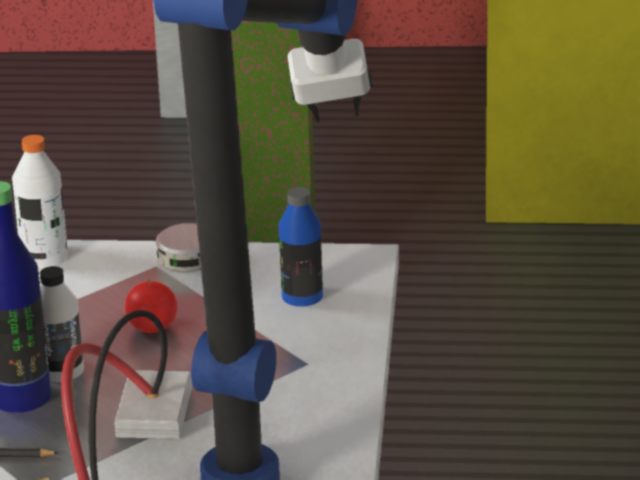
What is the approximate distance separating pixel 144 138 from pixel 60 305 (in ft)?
7.38

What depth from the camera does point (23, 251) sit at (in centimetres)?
279.9

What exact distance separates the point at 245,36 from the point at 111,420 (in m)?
1.45

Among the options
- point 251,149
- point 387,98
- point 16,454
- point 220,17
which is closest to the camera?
point 220,17

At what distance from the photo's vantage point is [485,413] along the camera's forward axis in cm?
412.6

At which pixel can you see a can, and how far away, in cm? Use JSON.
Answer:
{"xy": [179, 248], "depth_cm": 316.3}

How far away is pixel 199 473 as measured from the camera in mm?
2756

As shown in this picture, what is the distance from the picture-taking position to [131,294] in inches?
118.69

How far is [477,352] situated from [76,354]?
1.67 metres

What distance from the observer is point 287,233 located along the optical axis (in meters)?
3.04

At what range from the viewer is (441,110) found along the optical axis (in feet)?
17.06

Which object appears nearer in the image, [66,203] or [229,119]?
[229,119]

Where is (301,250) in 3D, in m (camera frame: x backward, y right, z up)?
(-3.043, -0.025, -0.014)

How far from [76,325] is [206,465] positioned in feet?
1.03

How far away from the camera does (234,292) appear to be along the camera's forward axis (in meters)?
2.56

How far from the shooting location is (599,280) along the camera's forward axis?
14.837ft

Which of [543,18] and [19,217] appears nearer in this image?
[19,217]

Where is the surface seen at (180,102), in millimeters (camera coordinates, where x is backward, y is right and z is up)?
(-5179, -315, 311)
